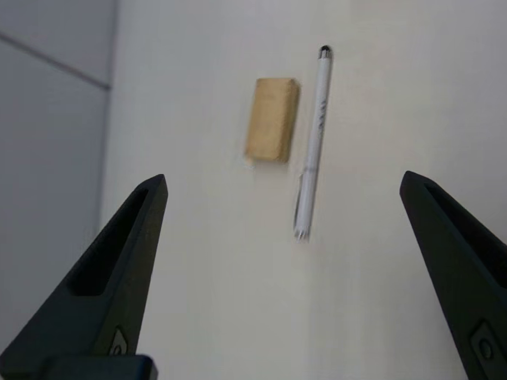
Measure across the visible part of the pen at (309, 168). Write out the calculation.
Physical size ≈ 14.9 cm
Edges: (300, 239), (327, 45)
Size in the image = √((327 - 300)² + (239 - 45)²) = 196 px
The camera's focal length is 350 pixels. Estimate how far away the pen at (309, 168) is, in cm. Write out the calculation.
Distance = focal length × physical size / size in the image = 350 × 14.9 / 196 = 26.6 cm
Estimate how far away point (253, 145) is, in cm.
27.5
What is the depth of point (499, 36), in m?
0.219
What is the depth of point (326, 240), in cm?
25.3
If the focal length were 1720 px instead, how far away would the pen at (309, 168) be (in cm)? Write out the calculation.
Distance = focal length × physical size / size in the image = 1720 × 14.9 / 196 = 130.8 cm
